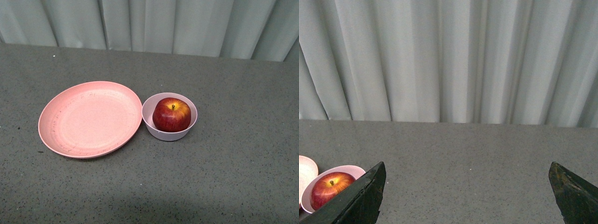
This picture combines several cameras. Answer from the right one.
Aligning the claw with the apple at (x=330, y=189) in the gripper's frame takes 22.5 centimeters to the left and 21.9 centimeters down.
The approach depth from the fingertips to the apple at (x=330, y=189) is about 17.6 centimeters.
